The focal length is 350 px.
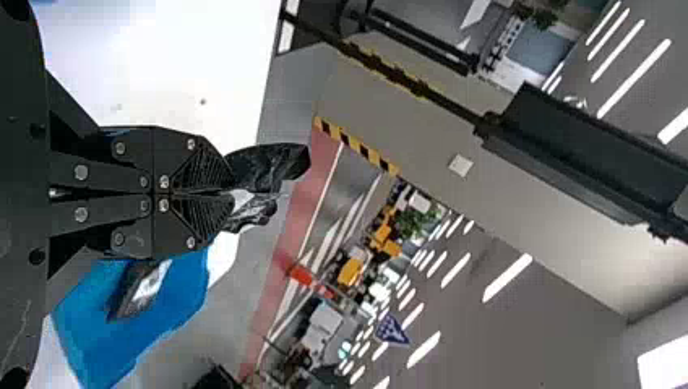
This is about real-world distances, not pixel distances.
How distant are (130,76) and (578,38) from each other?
43.904 ft

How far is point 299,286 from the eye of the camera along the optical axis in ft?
20.289

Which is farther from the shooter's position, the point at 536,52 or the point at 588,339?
the point at 536,52

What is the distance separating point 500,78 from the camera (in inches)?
458.31

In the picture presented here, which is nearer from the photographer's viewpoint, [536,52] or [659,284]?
[659,284]

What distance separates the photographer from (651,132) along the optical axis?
12.065 feet

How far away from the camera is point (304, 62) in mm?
2202

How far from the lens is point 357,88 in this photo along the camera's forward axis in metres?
2.533

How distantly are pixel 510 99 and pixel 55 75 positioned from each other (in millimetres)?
2818

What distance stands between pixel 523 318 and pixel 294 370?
5430 mm

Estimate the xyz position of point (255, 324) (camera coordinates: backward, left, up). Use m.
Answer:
(-5.132, 1.302, -1.939)

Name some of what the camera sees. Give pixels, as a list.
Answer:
- packet (268, 166)

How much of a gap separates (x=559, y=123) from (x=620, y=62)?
6.433m

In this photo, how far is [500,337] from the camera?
3.858 metres

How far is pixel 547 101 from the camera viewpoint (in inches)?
56.04

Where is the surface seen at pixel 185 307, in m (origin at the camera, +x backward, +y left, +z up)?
(-0.683, 0.310, -0.224)

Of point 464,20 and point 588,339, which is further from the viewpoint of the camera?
point 464,20

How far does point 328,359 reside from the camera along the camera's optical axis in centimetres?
837.6
